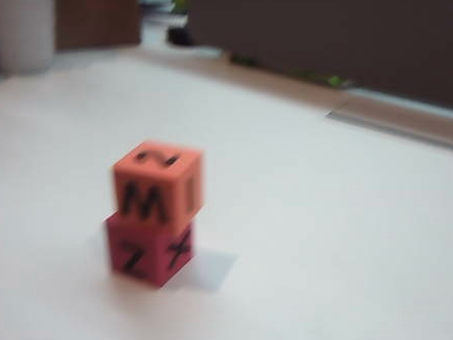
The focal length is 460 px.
Tell me whether the red block at (144, 253) needs to go down or up in the image to reach the orange block at (157, 178).
Up.

Does the orange block at (157, 178) measure over 40 millimetres across? Answer yes or no.
Yes.

Tell me: right or left, which way does the orange block at (157, 178) have to move to be centred across the width of the photo?
Right.

Assuming the camera doesn't move, which way should the red block at (144, 253) be pushed sideways so it sits in the horizontal centre of the image?
Right.

